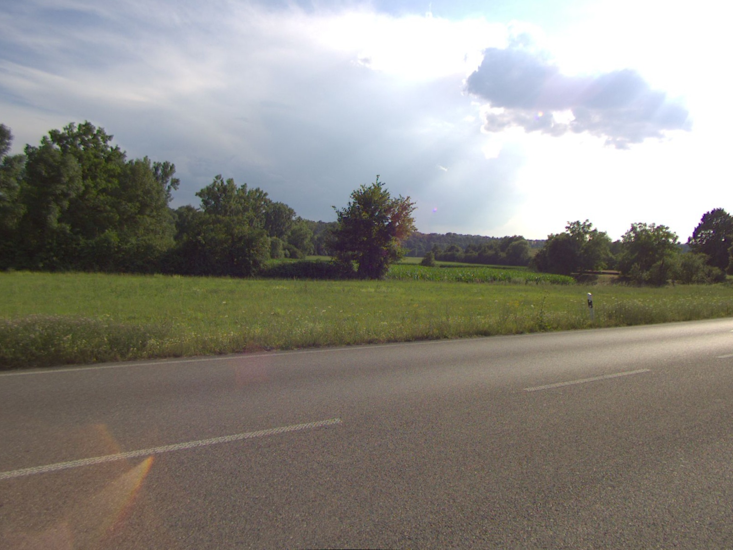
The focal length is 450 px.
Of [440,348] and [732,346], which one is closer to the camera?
[440,348]

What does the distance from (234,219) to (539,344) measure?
3274cm

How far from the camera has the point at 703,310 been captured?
20100 millimetres

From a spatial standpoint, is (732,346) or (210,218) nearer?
(732,346)

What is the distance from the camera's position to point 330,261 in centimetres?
4131

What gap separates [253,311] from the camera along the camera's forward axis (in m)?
12.8

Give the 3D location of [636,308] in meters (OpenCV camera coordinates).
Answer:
(9.76, 1.16, 16.62)

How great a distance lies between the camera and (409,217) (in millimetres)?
40696

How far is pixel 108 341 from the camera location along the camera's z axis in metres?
7.38

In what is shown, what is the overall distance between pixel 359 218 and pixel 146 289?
2605 cm

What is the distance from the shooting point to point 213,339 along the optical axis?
843cm

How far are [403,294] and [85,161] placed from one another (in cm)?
4413

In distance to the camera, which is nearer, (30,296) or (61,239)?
(30,296)

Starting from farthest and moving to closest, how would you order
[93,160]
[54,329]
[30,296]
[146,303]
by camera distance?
[93,160] > [30,296] > [146,303] > [54,329]

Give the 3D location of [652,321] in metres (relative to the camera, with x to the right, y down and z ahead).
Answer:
(9.43, 1.50, 15.18)

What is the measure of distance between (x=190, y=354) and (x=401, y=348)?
12.7ft

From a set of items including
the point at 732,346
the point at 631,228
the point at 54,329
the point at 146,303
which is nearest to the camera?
the point at 54,329

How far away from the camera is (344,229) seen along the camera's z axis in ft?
139

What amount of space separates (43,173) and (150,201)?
8046mm

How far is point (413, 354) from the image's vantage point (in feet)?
26.7

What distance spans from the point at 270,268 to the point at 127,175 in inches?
582

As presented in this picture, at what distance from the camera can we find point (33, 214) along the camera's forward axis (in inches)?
1431

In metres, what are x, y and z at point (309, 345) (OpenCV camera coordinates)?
(-1.11, 1.31, 8.73)
